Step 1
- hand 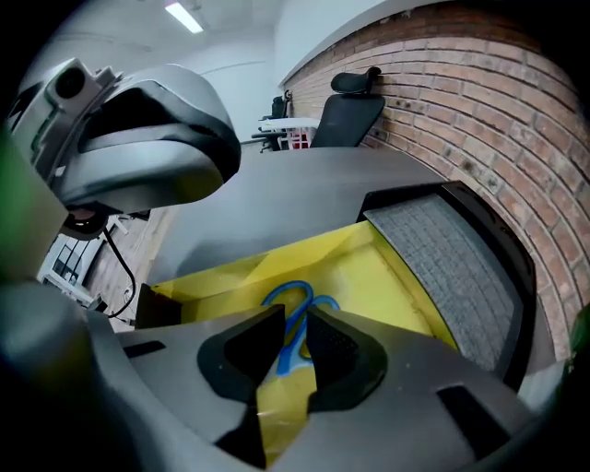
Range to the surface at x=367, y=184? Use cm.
approximately 25.4cm
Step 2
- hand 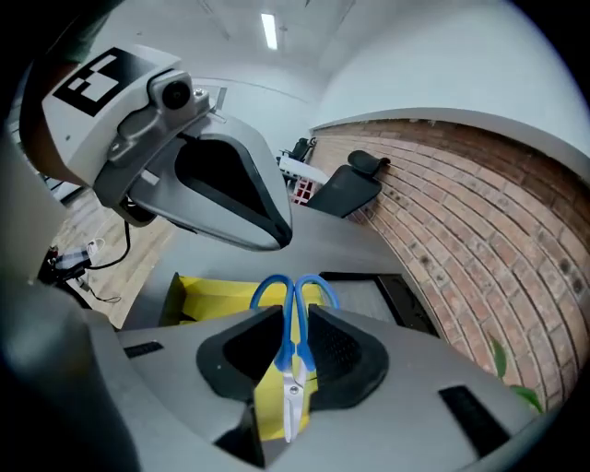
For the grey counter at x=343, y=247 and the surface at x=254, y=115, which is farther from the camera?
the surface at x=254, y=115
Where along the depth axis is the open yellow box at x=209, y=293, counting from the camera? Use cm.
approximately 18.0cm
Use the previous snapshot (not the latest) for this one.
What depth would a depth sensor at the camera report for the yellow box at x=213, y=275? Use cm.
approximately 10.4cm
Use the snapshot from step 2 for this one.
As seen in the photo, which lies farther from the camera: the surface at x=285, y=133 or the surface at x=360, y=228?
the surface at x=285, y=133
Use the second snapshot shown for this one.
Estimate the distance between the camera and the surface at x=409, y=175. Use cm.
approximately 52.9cm
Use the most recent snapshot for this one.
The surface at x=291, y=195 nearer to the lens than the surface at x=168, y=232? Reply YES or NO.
NO
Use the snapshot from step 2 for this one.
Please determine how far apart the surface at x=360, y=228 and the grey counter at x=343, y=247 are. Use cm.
approximately 23.0cm
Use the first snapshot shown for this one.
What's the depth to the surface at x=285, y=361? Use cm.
approximately 8.7cm
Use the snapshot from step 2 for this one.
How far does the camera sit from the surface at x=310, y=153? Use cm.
approximately 248.4cm
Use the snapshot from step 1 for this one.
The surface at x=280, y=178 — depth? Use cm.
approximately 27.3cm
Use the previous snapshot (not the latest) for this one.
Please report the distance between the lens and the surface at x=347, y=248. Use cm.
approximately 14.3cm
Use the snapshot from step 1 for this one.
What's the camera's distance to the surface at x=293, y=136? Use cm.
approximately 91.5cm
